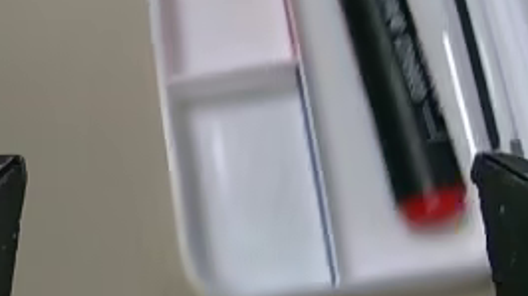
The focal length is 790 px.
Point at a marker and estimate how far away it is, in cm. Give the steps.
Position in the image: (419, 153)
Opposite edges: (349, 28), (409, 10)
Span in the image = √((409 − 349)² + (28 − 10)²) = 63 px
Actual span ≈ 1.7 cm
Distance from the camera = focal length × actual span ÷ span in the image = 790 × 1.7 ÷ 63 = 21.3 cm
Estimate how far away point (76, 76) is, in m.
0.23
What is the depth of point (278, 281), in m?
0.20
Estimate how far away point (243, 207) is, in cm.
21.2
